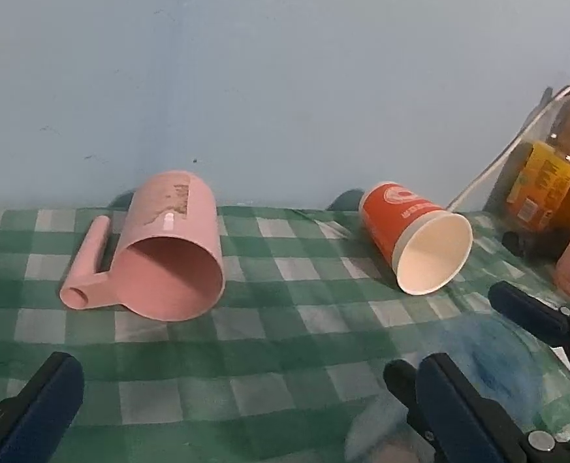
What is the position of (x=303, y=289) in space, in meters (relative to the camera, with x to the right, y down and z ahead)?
(0.016, 0.048, 0.333)

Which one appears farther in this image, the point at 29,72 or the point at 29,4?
the point at 29,72

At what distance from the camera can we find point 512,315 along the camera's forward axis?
0.20 m

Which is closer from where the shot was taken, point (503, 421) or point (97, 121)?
point (503, 421)

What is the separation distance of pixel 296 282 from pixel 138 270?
0.435 feet

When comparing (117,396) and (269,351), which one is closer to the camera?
(117,396)

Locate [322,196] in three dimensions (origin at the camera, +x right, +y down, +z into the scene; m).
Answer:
(0.042, -0.039, 0.449)

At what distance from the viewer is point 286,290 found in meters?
0.33

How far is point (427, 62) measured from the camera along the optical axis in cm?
39.1

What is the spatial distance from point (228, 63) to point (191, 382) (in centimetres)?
25.2

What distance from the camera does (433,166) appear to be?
49.2 cm

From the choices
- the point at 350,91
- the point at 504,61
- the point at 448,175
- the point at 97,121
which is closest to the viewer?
the point at 97,121

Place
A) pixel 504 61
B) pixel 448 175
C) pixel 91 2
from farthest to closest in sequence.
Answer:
pixel 448 175
pixel 504 61
pixel 91 2

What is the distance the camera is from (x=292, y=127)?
380 mm

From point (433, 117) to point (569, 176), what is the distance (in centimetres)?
25.9

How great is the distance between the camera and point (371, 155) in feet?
1.45

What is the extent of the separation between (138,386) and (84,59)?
0.800 ft

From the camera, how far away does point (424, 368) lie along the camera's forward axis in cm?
10.5

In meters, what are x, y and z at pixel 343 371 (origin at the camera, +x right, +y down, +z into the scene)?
(0.043, 0.099, 0.272)

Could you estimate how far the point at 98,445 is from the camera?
17.7cm

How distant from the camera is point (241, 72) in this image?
1.070 ft

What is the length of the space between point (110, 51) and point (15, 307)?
0.21 meters

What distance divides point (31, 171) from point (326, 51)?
28.7cm
